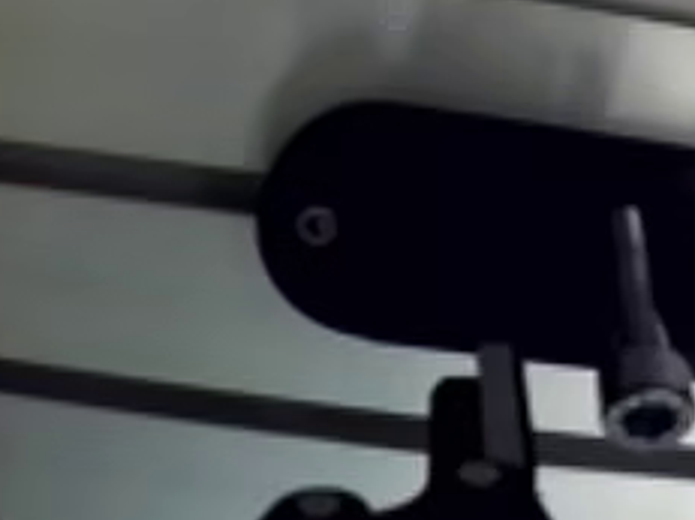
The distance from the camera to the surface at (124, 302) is 23.4 centimetres.
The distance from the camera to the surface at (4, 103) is 21.6 centimetres.
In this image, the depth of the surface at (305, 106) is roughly 21.4 centimetres.
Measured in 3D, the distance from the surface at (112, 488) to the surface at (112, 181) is 7.3 centimetres.
